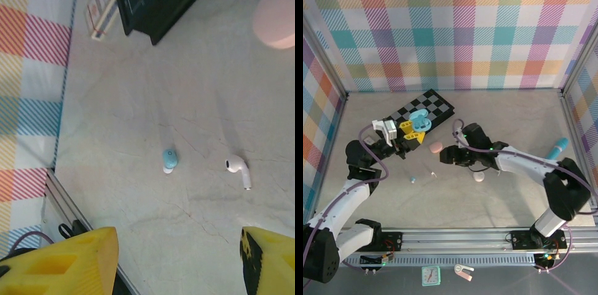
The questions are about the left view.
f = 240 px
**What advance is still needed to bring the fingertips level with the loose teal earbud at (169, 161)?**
The approach depth from the fingertips to the loose teal earbud at (169, 161) is about 167 millimetres.

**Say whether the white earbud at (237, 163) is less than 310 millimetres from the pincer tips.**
yes

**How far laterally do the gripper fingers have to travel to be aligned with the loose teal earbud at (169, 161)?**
The sideways correction needed to align the end effector with the loose teal earbud at (169, 161) is 8 millimetres to the left.

